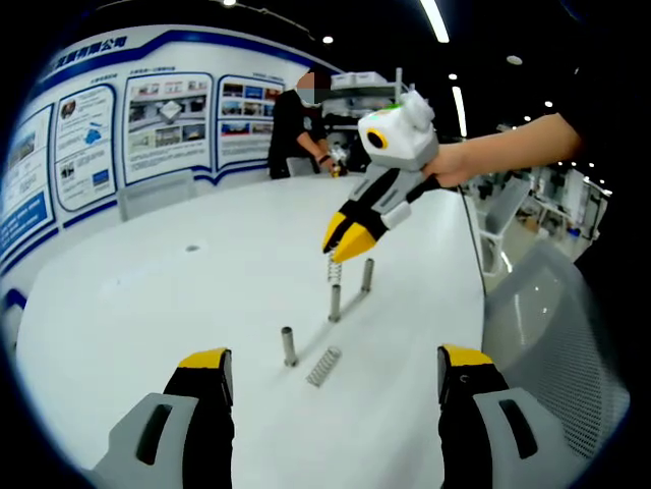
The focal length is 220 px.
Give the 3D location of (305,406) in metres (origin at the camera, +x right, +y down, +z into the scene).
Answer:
(-0.026, 0.159, 0.175)

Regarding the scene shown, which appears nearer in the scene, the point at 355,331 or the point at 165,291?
the point at 355,331

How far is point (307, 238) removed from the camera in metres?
0.527

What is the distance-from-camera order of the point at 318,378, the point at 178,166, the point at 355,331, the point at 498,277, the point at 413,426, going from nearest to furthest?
1. the point at 413,426
2. the point at 318,378
3. the point at 355,331
4. the point at 498,277
5. the point at 178,166

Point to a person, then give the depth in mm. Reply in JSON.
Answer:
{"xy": [300, 138], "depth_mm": 1334}

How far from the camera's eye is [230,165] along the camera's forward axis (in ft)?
6.884

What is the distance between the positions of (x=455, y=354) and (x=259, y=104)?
2809 millimetres

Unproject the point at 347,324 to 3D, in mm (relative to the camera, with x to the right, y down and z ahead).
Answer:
(23, 103, 285)

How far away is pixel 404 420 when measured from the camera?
15.9cm

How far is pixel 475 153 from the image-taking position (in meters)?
0.206

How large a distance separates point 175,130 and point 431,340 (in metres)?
2.343

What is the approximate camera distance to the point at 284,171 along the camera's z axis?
5.028ft

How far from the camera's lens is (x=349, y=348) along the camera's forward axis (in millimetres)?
248

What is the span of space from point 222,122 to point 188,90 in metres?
0.571

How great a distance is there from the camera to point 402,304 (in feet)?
1.067

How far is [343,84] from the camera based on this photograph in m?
2.175

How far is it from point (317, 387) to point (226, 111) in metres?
2.518

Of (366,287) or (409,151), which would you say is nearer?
(409,151)

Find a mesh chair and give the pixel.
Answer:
[549,337]
